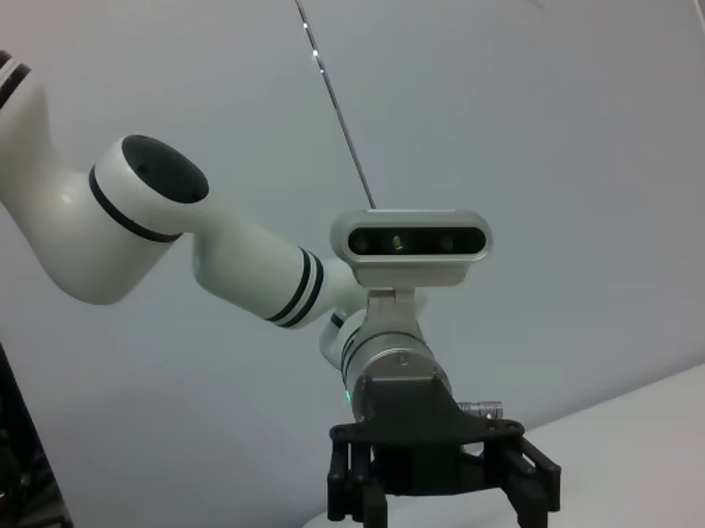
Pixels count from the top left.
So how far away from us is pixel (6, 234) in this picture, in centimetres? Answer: In this image, the depth of pixel (6, 234) is roughly 86.7 centimetres.
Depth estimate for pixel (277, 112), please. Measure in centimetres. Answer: The depth of pixel (277, 112) is 87.5 centimetres.
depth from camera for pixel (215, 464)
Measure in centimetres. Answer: The distance from the camera to pixel (215, 464) is 90.0 centimetres.
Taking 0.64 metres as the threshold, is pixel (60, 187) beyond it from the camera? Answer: Nope.
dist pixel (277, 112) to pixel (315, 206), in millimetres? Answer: Pixel (277, 112) and pixel (315, 206) sit about 106 millimetres from each other.
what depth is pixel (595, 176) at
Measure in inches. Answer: The z-distance from the camera to pixel (595, 176) is 35.6 inches.
